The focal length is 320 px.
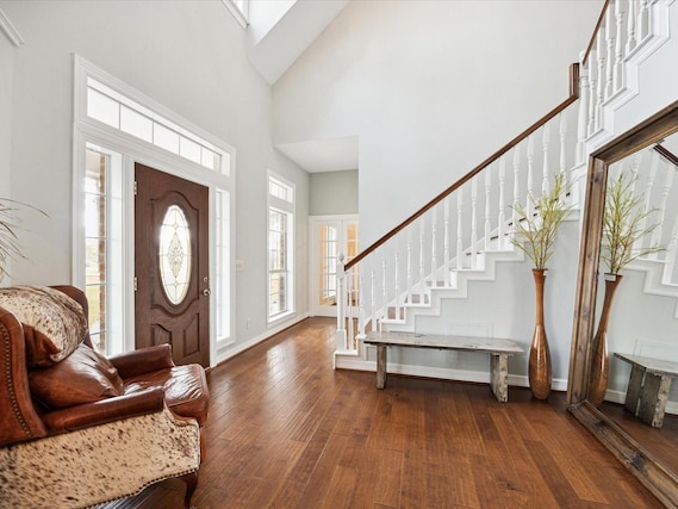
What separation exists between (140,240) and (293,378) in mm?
1887

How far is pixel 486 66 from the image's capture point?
4.19m

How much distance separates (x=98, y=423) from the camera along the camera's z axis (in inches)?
46.5

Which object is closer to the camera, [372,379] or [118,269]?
[118,269]

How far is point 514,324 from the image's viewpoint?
3.03 m

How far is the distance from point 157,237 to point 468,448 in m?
2.91

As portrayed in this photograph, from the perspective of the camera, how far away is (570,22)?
3.96 m

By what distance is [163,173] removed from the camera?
9.50ft

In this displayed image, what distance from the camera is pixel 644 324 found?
6.48 ft

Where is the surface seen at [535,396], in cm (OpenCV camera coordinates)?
(168, 121, 275)

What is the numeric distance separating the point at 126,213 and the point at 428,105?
3.83 metres

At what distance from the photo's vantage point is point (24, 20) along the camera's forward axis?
1829mm

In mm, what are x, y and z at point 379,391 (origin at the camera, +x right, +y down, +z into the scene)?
(365, 1245, 2906)

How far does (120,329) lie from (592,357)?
3.60 metres

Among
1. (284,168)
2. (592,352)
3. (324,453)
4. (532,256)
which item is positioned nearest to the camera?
(324,453)

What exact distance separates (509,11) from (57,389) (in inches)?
223

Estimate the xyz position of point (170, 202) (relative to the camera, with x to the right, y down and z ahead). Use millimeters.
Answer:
(-1578, -492, 2970)

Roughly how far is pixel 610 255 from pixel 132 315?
3647 millimetres

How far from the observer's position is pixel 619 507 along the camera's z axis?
1543 mm

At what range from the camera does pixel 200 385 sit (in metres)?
1.77

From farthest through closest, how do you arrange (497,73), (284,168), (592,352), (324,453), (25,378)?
(284,168)
(497,73)
(592,352)
(324,453)
(25,378)

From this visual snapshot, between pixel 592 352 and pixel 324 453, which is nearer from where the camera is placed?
pixel 324 453

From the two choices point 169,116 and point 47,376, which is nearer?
point 47,376
